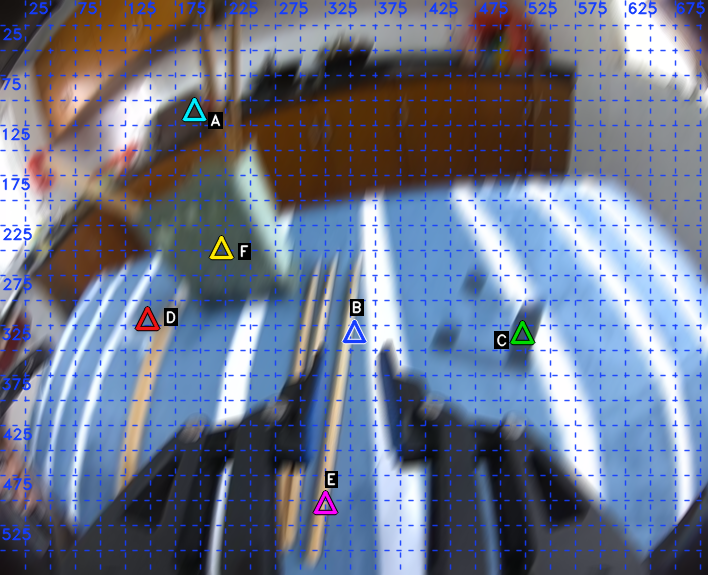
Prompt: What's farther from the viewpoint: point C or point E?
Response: point C

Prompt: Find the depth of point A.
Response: 53.0 in

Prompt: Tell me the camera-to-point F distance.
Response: 8.9 in

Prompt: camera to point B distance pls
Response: 9.3 in

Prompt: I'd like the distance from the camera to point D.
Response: 12.4 in

